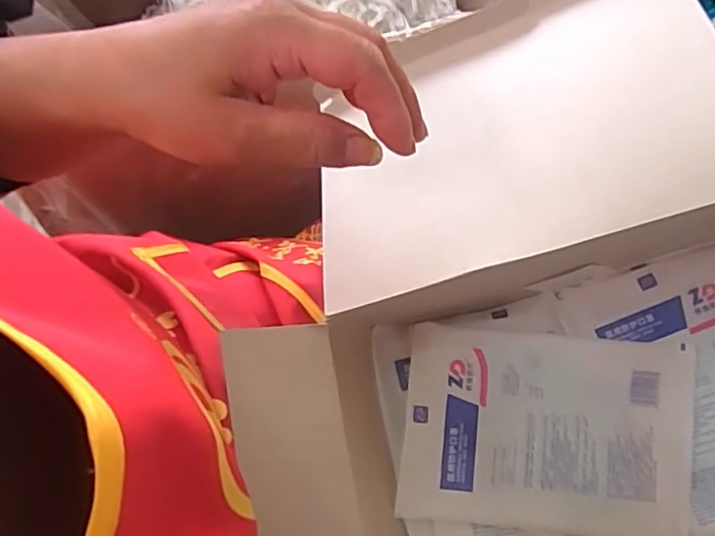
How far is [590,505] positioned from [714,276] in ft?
0.586

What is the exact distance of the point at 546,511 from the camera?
0.388 meters

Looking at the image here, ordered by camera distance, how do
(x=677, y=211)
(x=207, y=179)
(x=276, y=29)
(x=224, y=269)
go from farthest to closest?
(x=207, y=179) → (x=224, y=269) → (x=677, y=211) → (x=276, y=29)

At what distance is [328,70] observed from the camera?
23.4cm

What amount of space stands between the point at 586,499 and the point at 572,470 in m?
0.021

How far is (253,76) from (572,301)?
0.296m

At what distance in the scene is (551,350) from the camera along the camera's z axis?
0.403m

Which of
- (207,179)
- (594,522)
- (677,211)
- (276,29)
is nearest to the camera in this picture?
(276,29)

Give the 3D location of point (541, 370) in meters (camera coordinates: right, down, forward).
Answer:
(0.127, 0.071, 0.402)

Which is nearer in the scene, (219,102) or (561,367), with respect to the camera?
(219,102)

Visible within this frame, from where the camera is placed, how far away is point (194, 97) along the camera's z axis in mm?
231

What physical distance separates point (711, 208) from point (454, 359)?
188mm

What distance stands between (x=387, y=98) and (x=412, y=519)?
27.9cm

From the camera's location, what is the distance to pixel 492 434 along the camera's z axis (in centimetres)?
40.0

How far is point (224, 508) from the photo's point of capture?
0.718 ft

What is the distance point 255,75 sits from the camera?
23.0 cm

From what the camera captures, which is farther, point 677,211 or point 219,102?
point 677,211

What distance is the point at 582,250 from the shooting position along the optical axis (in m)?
0.317

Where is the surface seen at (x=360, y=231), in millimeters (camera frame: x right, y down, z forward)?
(3, -24, 385)

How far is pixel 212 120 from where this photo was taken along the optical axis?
234 mm

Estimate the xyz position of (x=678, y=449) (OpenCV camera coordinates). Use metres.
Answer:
(0.217, 0.122, 0.388)

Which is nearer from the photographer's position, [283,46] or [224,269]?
[283,46]

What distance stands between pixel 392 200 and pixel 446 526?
0.220m
